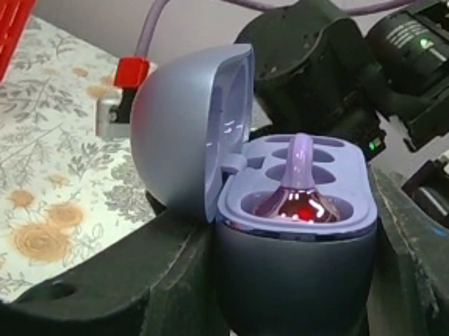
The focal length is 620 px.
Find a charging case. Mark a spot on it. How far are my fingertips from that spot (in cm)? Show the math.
Where the fingertips would meet: at (299, 178), depth: about 14.9 cm
Charging case: at (294, 278), depth: about 9.5 cm
Forward = object depth - fingertip depth = 9.5 - 14.9 = -5.4 cm
Right of the fingertips: about 0.0 cm
Down from the fingertips: about 0.9 cm
Straight-line distance = sqrt(forward^2 + right^2 + down^2) = sqrt((-5.4)^2 + 0.0^2 + 0.9^2) = 5.5 cm
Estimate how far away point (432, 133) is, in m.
0.384
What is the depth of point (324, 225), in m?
0.098
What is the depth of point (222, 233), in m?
0.101
